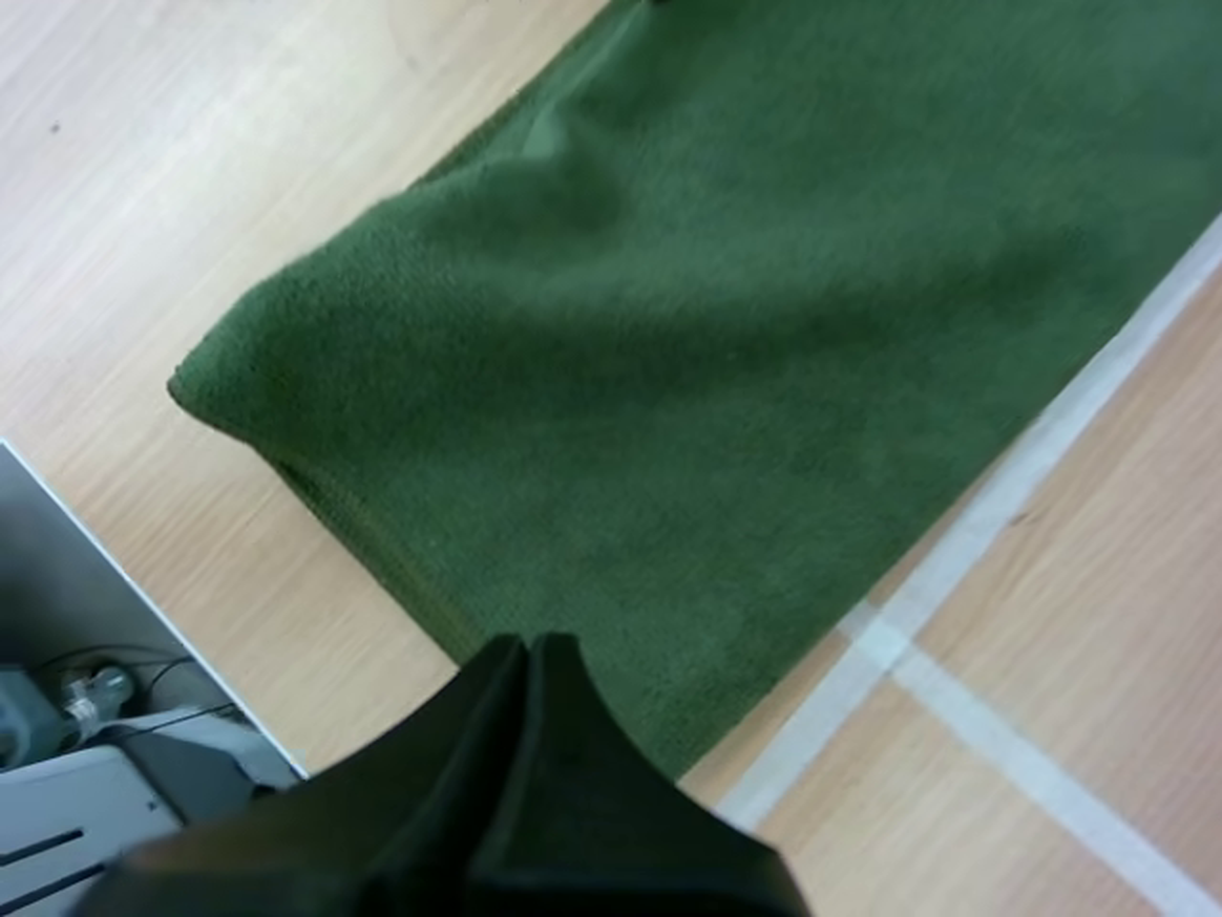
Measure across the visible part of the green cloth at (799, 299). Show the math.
Real size ≈ 19.2 cm
Opposite edges: (553, 62), (978, 471)
Size in the image = √((978 − 553)² + (471 − 62)²) = 590 px
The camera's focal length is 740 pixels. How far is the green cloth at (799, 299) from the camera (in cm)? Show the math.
Distance = focal length × real size / size in the image = 740 × 19.2 / 590 = 24.1 cm
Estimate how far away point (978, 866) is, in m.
0.20
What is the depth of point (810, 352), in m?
0.22
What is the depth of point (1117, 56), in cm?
22.3
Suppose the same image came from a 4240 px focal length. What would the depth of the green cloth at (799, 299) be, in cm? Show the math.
Distance = focal length × real size / size in the image = 4240 × 19.2 / 590 = 138.0 cm
